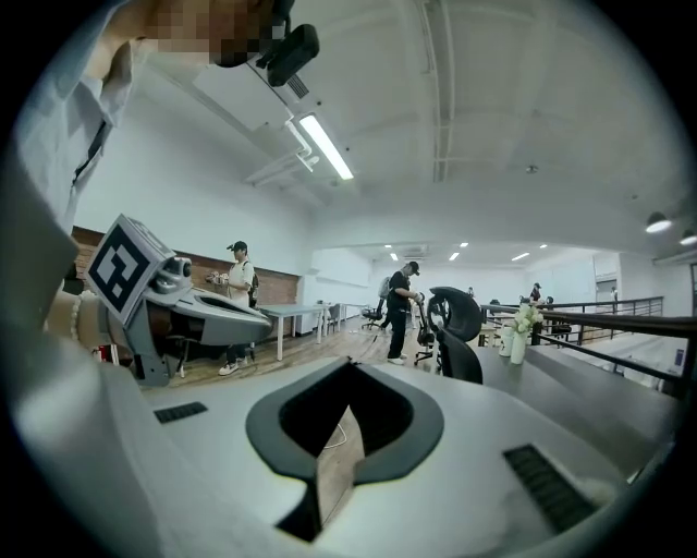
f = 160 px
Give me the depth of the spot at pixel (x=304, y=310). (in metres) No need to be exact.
2.7 m.
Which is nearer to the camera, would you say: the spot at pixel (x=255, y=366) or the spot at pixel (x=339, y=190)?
The spot at pixel (x=255, y=366), by the look of it.
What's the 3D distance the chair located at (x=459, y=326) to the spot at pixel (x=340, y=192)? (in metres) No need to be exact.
Looks like 3.7 m.
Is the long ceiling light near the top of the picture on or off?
It's on
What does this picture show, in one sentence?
It shows a wide fisheye view from a gripper camera of a white, open room where several people stand among tables and chairs.
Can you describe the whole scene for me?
A fisheye view looks out over a bright, white-walled room with a wooden floor, tables, chairs and a dark railing on the right. Gripper parts fill the foreground, and a person leans in at the upper left beside a device carrying a black-and-white square marker. Farther back, several people in caps are standing around, and a vase of pale flowers sits on a grey surface.
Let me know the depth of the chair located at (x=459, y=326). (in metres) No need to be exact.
The camera is 0.4 m from the chair located at (x=459, y=326).
